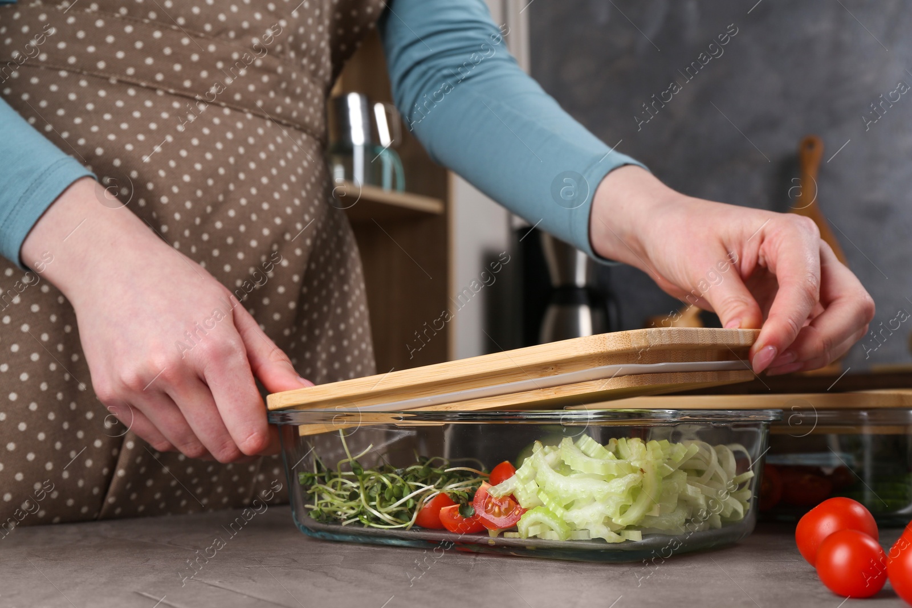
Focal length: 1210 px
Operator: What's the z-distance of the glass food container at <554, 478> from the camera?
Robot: Roughly 19.0 inches.
